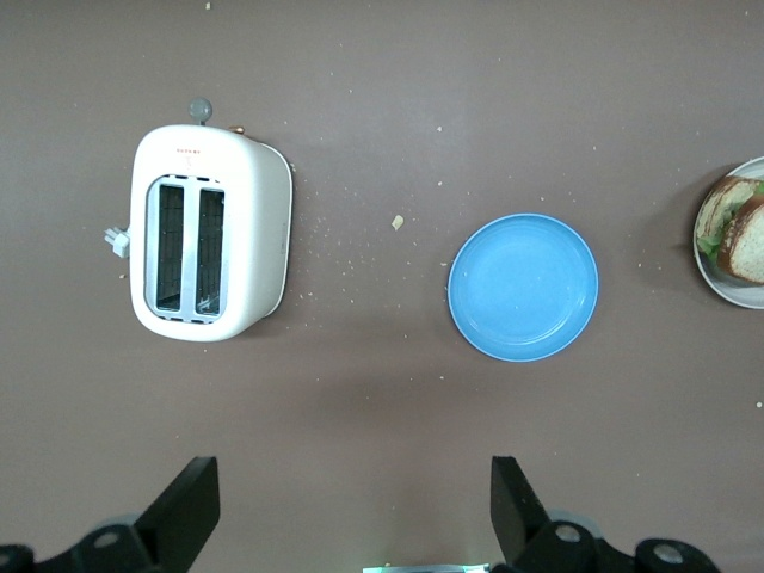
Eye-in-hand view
Please work out how wide the blue plate is.
approximately 19.3 centimeters
Checking: how far is the blue plate from my camera right now?
approximately 62.3 centimeters
